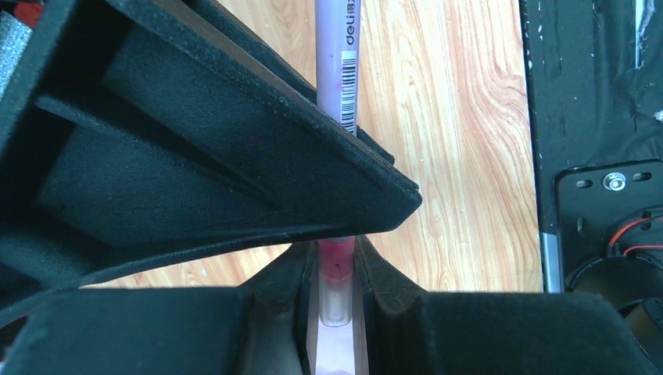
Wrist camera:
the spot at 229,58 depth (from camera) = 6.2 centimetres.
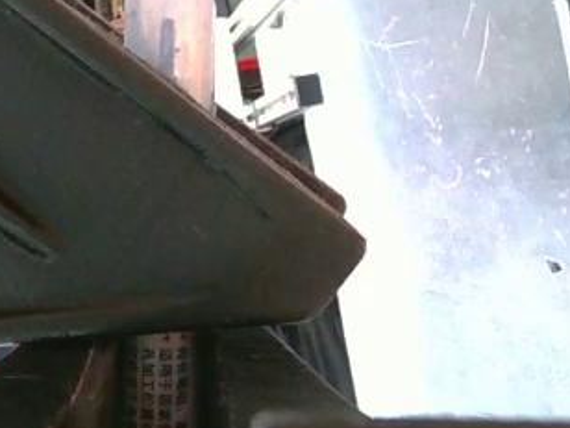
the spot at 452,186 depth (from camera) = 51.9 centimetres.
